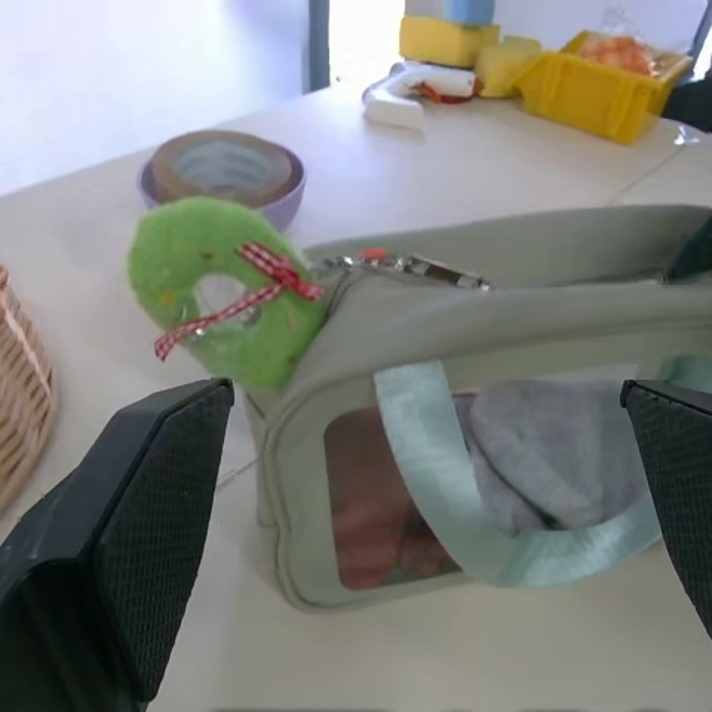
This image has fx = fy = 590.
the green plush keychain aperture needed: 2.6 inches
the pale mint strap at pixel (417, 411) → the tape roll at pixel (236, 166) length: 14.7 inches
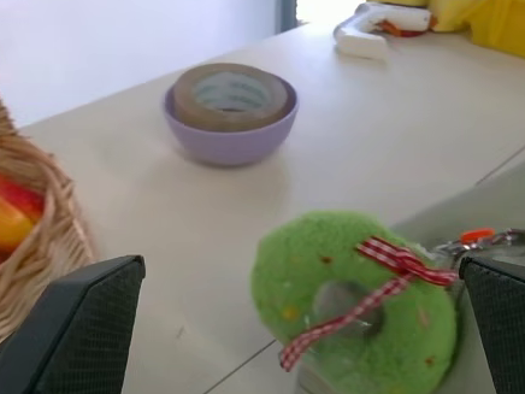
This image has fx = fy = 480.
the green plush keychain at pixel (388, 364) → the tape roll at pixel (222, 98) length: 15.3 inches
